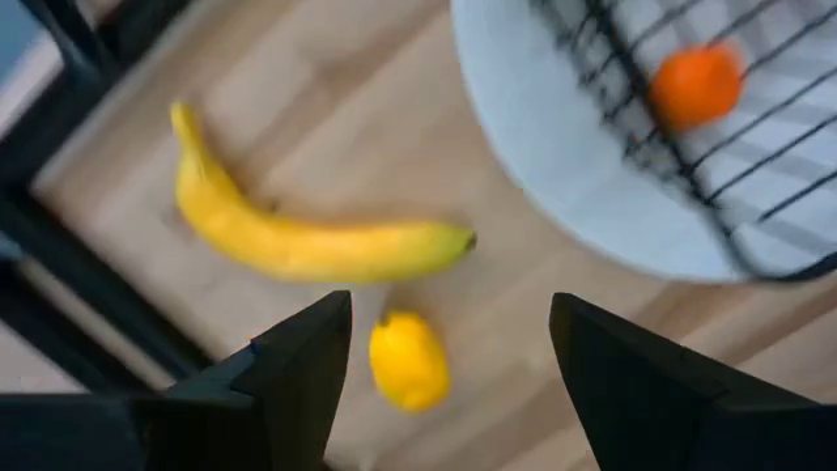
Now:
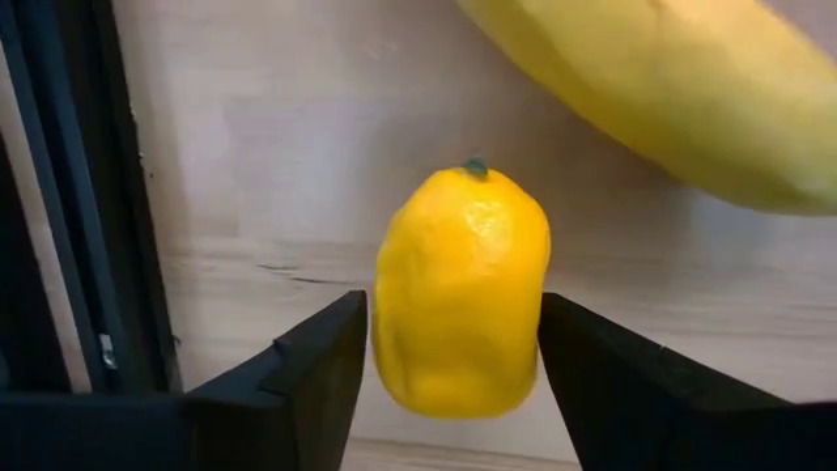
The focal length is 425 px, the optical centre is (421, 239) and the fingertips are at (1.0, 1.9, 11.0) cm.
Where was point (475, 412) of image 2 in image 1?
[427, 404]
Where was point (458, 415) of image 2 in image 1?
[423, 407]
